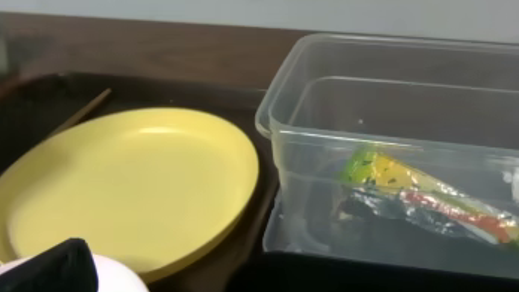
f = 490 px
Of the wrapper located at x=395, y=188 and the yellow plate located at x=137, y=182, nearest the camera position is the wrapper.
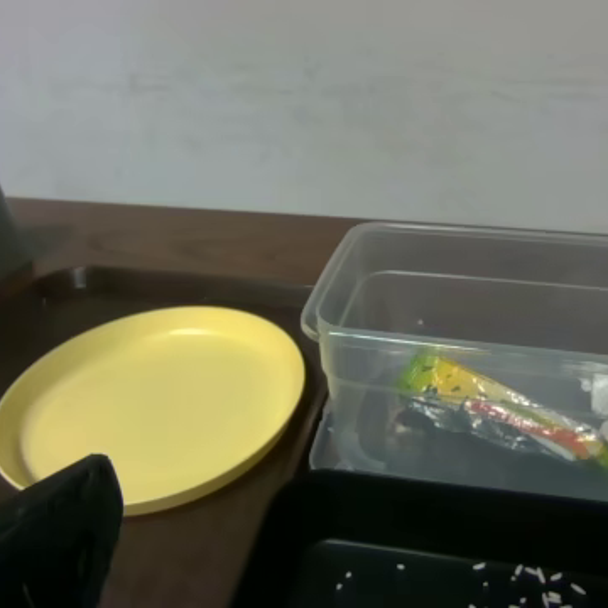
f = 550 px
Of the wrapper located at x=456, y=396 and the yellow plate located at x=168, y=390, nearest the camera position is the wrapper.
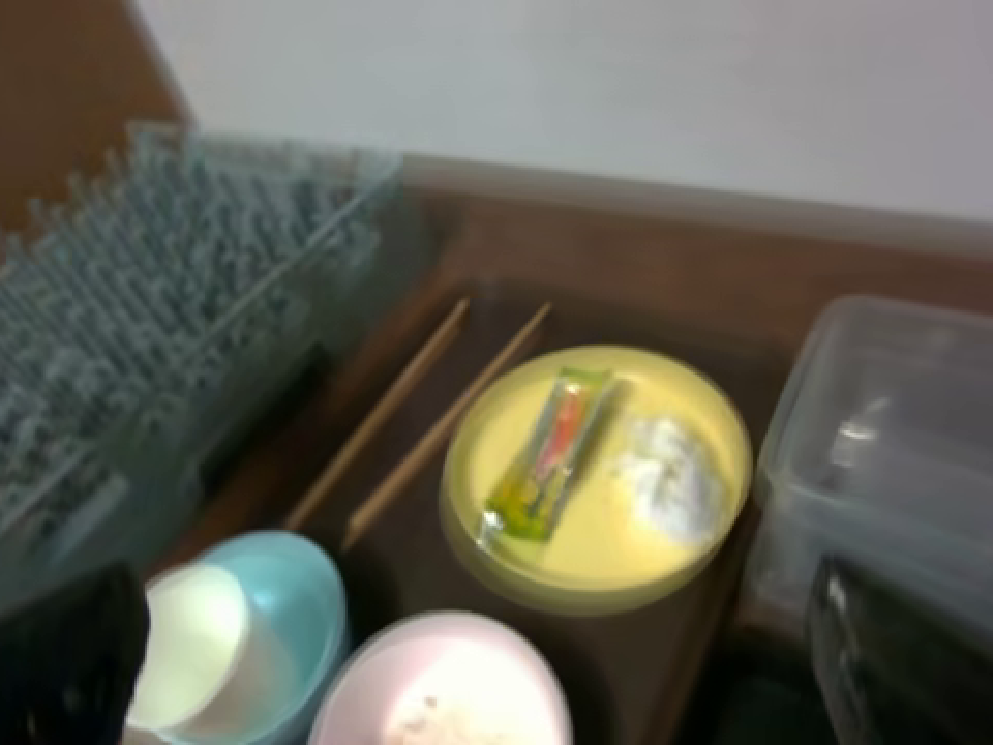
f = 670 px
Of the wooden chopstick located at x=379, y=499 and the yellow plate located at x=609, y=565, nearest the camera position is the yellow plate.
